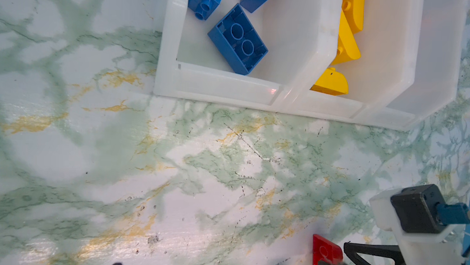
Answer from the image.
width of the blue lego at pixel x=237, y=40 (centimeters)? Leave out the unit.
3.7
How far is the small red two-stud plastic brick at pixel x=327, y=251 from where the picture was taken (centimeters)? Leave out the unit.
27.5
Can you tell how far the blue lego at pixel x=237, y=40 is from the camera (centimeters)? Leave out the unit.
19.8
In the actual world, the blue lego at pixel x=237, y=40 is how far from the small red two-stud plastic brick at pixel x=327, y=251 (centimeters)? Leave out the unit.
25.5
